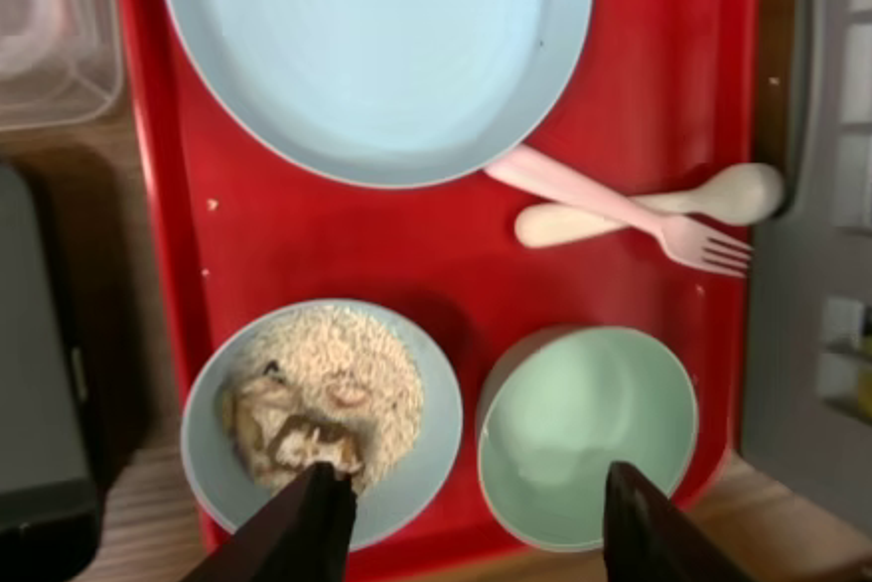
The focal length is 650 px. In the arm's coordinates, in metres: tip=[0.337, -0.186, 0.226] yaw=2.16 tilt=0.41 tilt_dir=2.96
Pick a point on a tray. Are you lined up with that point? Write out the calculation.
Tray: at (275, 237)
Spot straight below the gripper: (339, 261)
Offset right in the picture ≈ -0.029 m
Offset up in the picture ≈ 0.013 m
Picture right, in the arm's axes = (cos(yaw), sin(yaw)) = (cos(2.16), sin(2.16)) = (-0.556, 0.831)
Picture up, in the arm's axes = (-sin(yaw), cos(yaw)) = (-0.831, -0.556)
Move = offset right × picture right + offset up × picture up = -0.029 × (-0.556, 0.831) + 0.013 × (-0.831, -0.556) = (0.005, -0.031) m
Goal = tip + move = (0.337, -0.186) + (0.005, -0.031) = (0.342, -0.217) m
Length of the move = √(0.005² + (-0.031)²) = 0.031 m
Lined up (within 0.02 m)? 0.031 ≥ 0.02, so no
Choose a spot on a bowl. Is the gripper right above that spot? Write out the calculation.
Bowl: at (588, 402)
Spot straight below the gripper: (339, 261)
Offset right in the picture ≈ 0.136 m
Offset up in the picture ≈ -0.085 m
Picture right, in the arm's axes = (cos(yaw), sin(yaw)) = (cos(2.16), sin(2.16)) = (-0.556, 0.831)
Picture up, in the arm's axes = (-sin(yaw), cos(yaw)) = (-0.831, -0.556)
Move = offset right × picture right + offset up × picture up = 0.136 × (-0.556, 0.831) + (-0.085) × (-0.831, -0.556) = (-0.005, 0.160) m
Goal = tip + move = (0.337, -0.186) + (-0.005, 0.160) = (0.332, -0.026) m
Length of the move = √((-0.005)² + 0.160²) = 0.160 m
Lined up (within 0.02 m)? 0.160 ≥ 0.02, so no
